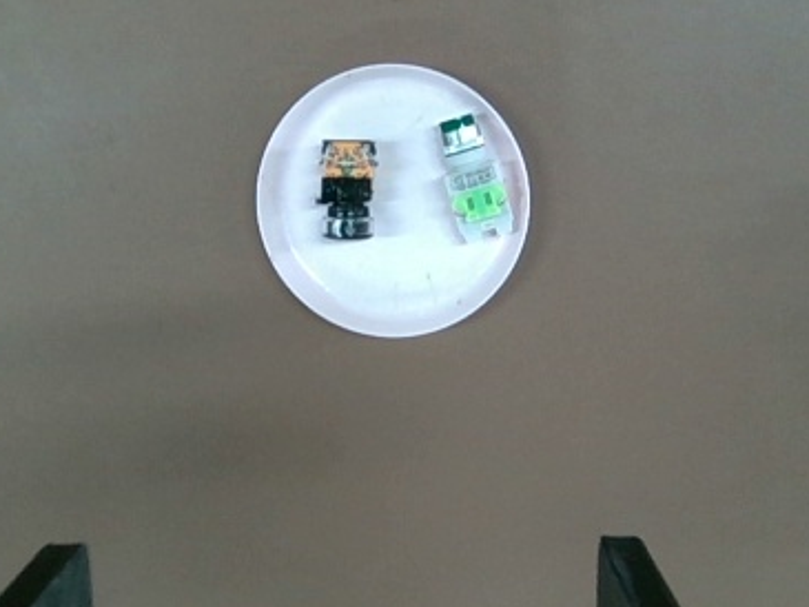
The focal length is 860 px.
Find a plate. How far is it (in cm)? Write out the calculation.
Pixel: (413, 280)
Edge pixels: (258, 200), (528, 200)
Size in the image = 528 - 258 = 270 px
True size: about 18.5 cm
Distance = focal length * true size / size in the image = 860 * 18.5 / 270 = 58.9 cm
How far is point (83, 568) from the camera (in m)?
0.148
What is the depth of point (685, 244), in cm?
58.0
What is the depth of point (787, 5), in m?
0.554
